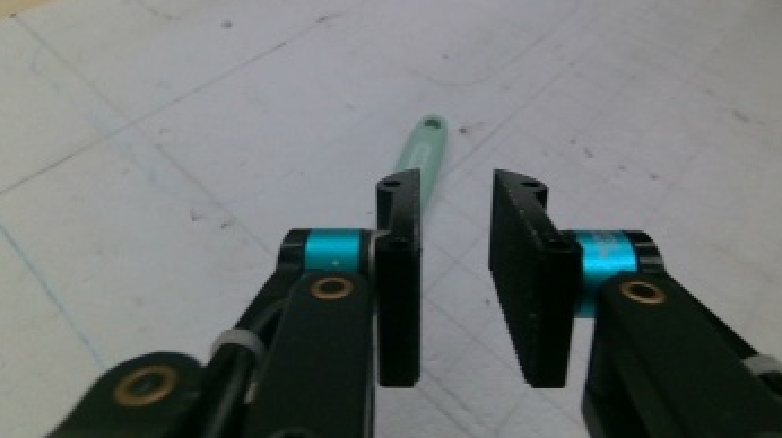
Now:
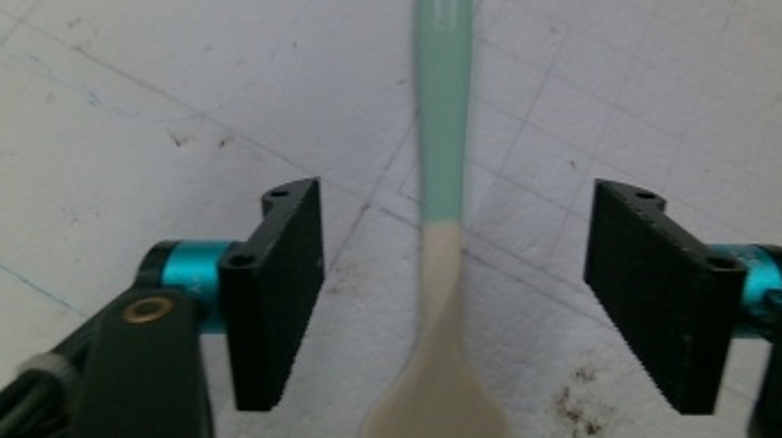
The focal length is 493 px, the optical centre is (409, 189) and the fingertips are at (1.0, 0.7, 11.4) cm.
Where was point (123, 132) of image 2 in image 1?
[160, 202]
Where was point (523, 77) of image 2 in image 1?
[464, 229]
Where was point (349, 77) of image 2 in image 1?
[331, 201]
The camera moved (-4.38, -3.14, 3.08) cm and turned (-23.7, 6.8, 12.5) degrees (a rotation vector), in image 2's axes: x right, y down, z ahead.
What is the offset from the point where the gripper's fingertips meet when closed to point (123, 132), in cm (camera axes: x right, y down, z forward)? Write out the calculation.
Same point in image 1: (160, 202)
Lens distortion: small
Corrected for the turn = (160, 202) rotated by (23.7, -6.8, -12.5) degrees = (51, 53)
Shift in y = 53 - 132 = -79 px
Pixels from centre = 53 - 189 = -136 px
Depth = (focal length * move down - pixels from centre * move ahead) / shift = (493 * (-3.14) - (-136) * 3.08) / (-79) = (-1548.02 - (-418.88)) / (-79) = -1129.14 / (-79) = 14.3 cm
Right of the camera = (x - centre x) * depth / focal length = (123 - 409) * 14.3 / 493 = -8.3 cm
Down from the camera = (y - centre y) * depth / focal length = (132 - 189) * 14.3 / 493 = -1.7 cm
From the fingertips = (right, down, depth) - fingertips = (-8.3, -1.7, 14.3) - (1.0, 0.7, 11.4) = (-9.3, -2.4, 2.9) cm
Between the fingers? no
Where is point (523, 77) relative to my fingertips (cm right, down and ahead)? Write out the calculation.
Same point in image 1: (464, 229)
Lens distortion: small
Corrected for the turn = (464, 229) rotated by (23.7, -6.8, -12.5) degrees = (391, 13)
Shift in x = 391 - 523 = -132 px
Pixels from centre = 391 - 409 = -18 px
Depth = (focal length * move right - pixels from centre * move ahead) / shift = (493 * (-4.38) - (-18) * 3.08) / (-132) = (-2159.34 - (-55.44)) / (-132) = -2103.9 / (-132) = 15.9 cm
Right of the camera = (x - centre x) * depth / focal length = (523 - 409) * 15.9 / 493 = 3.7 cm
Down from the camera = (y - centre y) * depth / focal length = (77 - 189) * 15.9 / 493 = -3.6 cm
From the fingertips = (right, down, depth) - fingertips = (3.7, -3.6, 15.9) - (1.0, 0.7, 11.4) = (2.7, -4.3, 4.5) cm
Between the fingers? no
